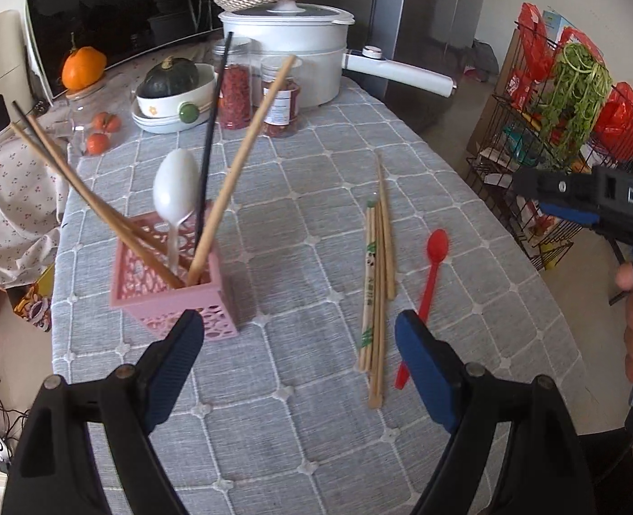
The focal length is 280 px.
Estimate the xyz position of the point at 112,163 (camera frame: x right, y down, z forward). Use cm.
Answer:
(-32.7, -14.7, 34.0)

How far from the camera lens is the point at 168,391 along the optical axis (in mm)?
73

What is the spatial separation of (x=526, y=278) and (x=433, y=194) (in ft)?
0.582

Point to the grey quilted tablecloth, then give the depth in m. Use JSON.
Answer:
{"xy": [292, 236], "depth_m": 0.302}

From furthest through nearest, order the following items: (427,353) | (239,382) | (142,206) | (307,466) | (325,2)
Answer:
(325,2) > (142,206) > (239,382) > (307,466) > (427,353)

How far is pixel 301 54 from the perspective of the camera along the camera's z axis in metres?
0.341

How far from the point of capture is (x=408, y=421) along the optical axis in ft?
0.665

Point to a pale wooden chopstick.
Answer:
(243,159)

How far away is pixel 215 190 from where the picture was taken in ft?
1.079

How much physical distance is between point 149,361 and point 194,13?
654mm

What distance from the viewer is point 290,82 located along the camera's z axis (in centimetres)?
33.2

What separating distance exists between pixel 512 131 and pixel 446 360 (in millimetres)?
593

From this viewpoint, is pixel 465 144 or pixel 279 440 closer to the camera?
pixel 279 440

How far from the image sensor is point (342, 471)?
177mm

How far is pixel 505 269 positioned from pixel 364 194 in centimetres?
21.2

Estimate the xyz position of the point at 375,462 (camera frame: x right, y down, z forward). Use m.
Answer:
(0.052, 0.171, 0.182)

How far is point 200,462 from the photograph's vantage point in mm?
168

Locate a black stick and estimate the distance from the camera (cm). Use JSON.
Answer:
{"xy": [209, 136], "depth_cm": 16.7}

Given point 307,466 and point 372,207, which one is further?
point 372,207

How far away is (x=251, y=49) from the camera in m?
0.308

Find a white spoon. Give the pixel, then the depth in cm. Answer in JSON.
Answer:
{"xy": [174, 191], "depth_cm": 16.9}

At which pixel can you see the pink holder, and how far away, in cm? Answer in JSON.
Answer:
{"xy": [167, 302], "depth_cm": 15.5}
